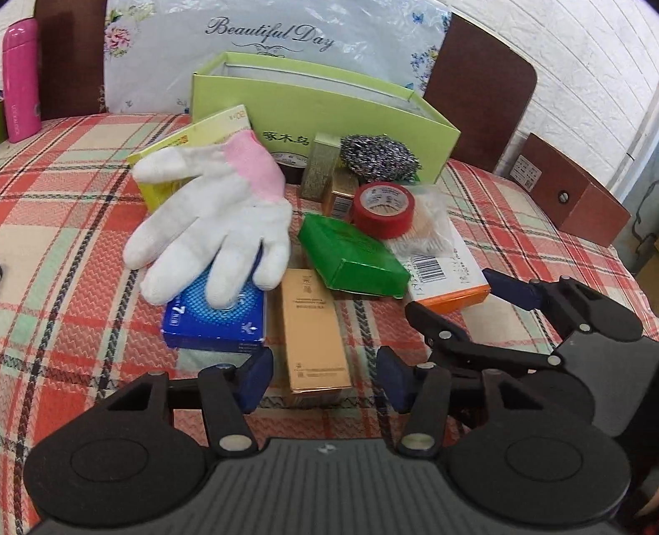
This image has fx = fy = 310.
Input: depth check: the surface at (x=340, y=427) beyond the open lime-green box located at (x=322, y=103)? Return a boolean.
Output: False
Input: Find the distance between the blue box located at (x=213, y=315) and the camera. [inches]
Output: 6.0
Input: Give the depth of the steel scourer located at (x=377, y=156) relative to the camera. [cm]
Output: 25.6
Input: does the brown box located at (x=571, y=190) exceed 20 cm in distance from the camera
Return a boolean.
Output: True
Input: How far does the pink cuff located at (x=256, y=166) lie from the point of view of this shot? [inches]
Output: 9.2
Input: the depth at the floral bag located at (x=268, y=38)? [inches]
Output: 12.6
